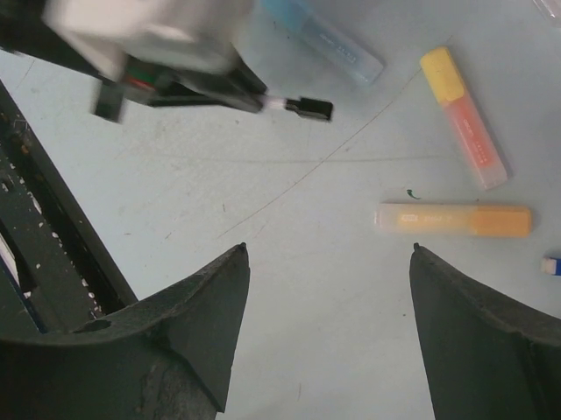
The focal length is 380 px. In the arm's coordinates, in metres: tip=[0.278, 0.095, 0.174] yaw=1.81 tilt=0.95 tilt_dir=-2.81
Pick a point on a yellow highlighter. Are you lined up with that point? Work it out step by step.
Yellow highlighter: pixel (478, 220)
Where the gripper would land if lowered vertically: (356, 240)
Gap right in the image ≈ 0.094 m
Gap up in the image ≈ 0.016 m
Image right, in the arm's axes = (cos(yaw), sin(yaw)) = (cos(1.81), sin(1.81)) = (-0.237, 0.972)
Image up, in the arm's axes = (-sin(yaw), cos(yaw)) = (-0.972, -0.237)
Move = gap right * image right + gap up * image up = 0.094 * (-0.237, 0.972) + 0.016 * (-0.972, -0.237) = (-0.038, 0.088) m
New position = tip + move = (0.278, 0.095) + (-0.038, 0.088) = (0.240, 0.183) m
Length of the move = sqrt((-0.038)^2 + 0.088^2) = 0.096 m
Lined up (within 0.02 m)? 0.096 >= 0.02, so no
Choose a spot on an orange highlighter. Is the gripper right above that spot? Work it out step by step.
Orange highlighter: pixel (436, 63)
Where the gripper would land if lowered vertically: (356, 240)
Gap right in the image ≈ 0.064 m
Gap up in the image ≈ 0.138 m
Image right, in the arm's axes = (cos(yaw), sin(yaw)) = (cos(1.81), sin(1.81)) = (-0.237, 0.972)
Image up, in the arm's axes = (-sin(yaw), cos(yaw)) = (-0.972, -0.237)
Move = gap right * image right + gap up * image up = 0.064 * (-0.237, 0.972) + 0.138 * (-0.972, -0.237) = (-0.149, 0.030) m
New position = tip + move = (0.278, 0.095) + (-0.149, 0.030) = (0.129, 0.125) m
Length of the move = sqrt((-0.149)^2 + 0.030^2) = 0.152 m
Lined up (within 0.02 m)? 0.152 >= 0.02, so no
